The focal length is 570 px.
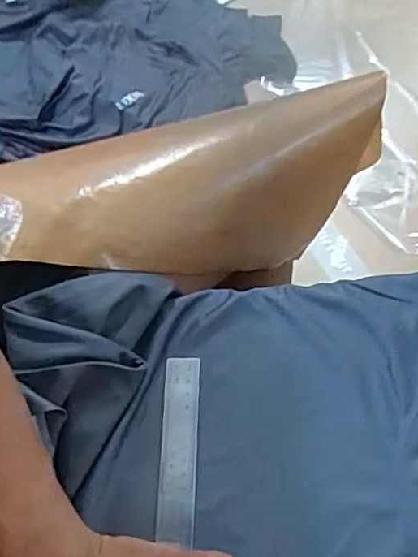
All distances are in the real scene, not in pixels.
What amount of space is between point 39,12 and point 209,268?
3.133 feet

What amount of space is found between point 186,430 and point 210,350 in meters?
0.065

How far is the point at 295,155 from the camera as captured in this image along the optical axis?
1.714 feet

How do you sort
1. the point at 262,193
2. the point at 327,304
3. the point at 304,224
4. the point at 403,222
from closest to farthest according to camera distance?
the point at 327,304 → the point at 262,193 → the point at 304,224 → the point at 403,222

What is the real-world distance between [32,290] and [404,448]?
297 millimetres

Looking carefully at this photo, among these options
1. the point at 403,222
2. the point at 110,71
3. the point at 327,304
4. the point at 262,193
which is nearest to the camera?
the point at 327,304

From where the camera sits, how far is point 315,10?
4.177 feet

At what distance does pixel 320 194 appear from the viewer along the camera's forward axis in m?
0.573

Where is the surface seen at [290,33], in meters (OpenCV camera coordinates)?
(0.186, -0.524, 1.254)

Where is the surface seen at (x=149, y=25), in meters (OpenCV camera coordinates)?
(-0.110, -0.516, 1.248)

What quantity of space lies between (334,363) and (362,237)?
0.662 m

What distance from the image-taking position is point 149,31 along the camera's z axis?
48.98 inches

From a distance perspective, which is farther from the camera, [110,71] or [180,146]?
[110,71]

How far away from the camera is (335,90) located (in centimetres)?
54.8

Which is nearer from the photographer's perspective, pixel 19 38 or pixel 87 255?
pixel 87 255

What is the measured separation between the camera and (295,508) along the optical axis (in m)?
0.405

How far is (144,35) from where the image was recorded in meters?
1.246

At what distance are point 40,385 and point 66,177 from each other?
16.7 centimetres

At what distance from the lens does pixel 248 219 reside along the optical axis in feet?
1.697

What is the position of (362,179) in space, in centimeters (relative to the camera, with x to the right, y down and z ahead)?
(29.5, -18.5, 106.1)

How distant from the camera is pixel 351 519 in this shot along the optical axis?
0.394 meters

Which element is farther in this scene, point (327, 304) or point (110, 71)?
point (110, 71)

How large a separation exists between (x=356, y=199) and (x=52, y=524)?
0.850 m
